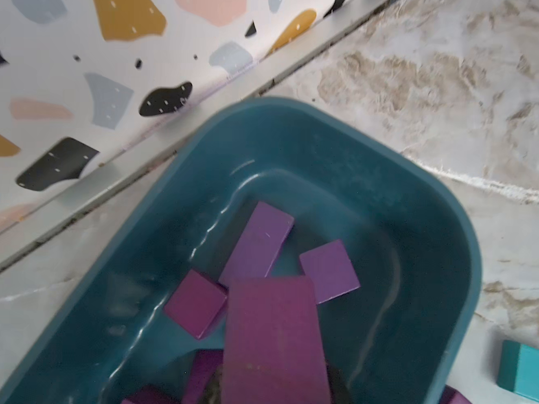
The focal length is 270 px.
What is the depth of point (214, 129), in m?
0.152
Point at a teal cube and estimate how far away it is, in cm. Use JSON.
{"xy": [532, 371], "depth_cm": 16.5}
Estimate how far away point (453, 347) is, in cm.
12.6
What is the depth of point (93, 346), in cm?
15.6
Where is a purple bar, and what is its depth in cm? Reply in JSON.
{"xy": [326, 264], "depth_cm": 16.4}
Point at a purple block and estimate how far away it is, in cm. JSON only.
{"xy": [274, 379], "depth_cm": 7.3}
